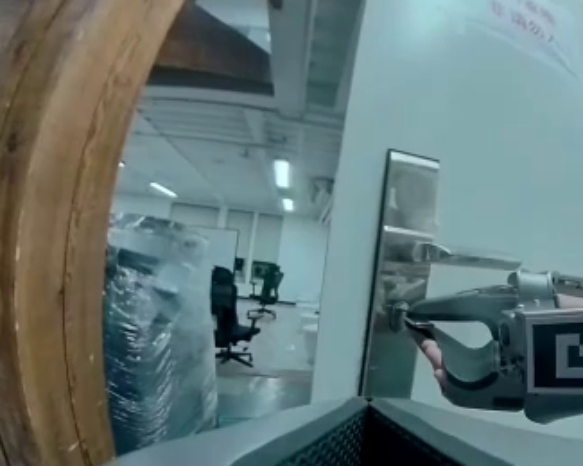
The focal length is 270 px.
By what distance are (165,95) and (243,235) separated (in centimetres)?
193.9

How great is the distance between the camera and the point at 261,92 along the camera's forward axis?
7.179ft

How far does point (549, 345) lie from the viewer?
0.346ft

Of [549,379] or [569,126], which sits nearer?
[549,379]

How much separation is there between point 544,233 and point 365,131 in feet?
0.971

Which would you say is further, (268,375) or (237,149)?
(237,149)

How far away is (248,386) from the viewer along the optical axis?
2078mm

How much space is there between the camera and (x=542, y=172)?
29.1 cm

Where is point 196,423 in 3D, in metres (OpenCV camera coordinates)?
(-0.408, 0.718, 0.919)

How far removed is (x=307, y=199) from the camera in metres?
3.636

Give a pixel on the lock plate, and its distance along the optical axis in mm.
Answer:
[408, 260], 282 mm

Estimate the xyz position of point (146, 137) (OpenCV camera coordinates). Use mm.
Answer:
(-1958, -1283, 3565)

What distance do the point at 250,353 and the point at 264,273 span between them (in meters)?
1.066

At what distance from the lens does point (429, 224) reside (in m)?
0.288

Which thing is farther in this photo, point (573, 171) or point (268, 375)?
point (268, 375)

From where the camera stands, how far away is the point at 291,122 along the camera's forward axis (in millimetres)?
2651

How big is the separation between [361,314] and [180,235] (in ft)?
2.399

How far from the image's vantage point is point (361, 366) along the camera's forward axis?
0.921ft
